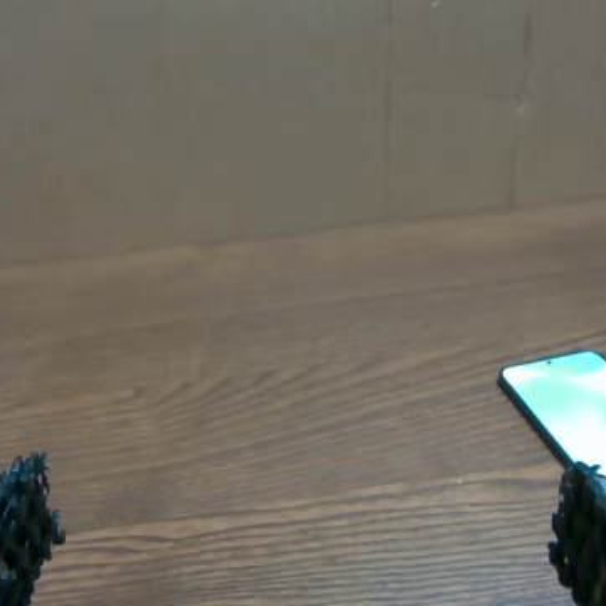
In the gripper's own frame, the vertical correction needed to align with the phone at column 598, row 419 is 5.1 in down.
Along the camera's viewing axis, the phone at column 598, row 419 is 12.6 in out.
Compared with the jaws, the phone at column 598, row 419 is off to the right.
